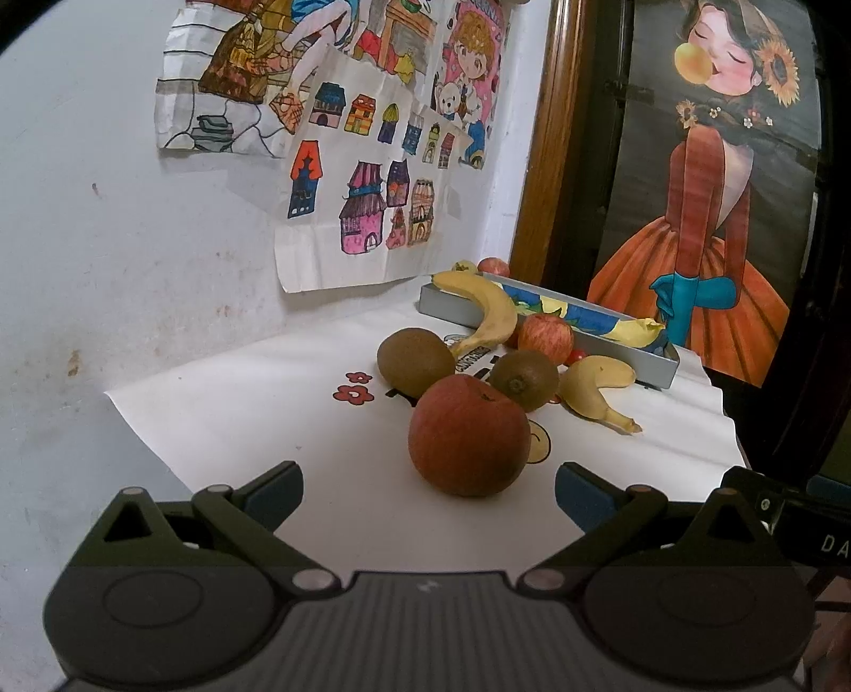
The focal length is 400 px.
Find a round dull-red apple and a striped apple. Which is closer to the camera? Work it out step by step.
Round dull-red apple: pixel (469, 436), depth ≈ 19.4 cm
Striped apple: pixel (545, 337), depth ≈ 39.7 cm
Compare the depths: 19.4 < 39.7
Answer: round dull-red apple
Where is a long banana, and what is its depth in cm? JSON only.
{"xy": [492, 314], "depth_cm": 42.4}
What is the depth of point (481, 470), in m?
0.195
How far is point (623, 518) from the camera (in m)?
0.078
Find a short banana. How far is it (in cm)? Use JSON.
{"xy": [593, 393], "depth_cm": 33.2}
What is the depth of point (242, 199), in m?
0.288
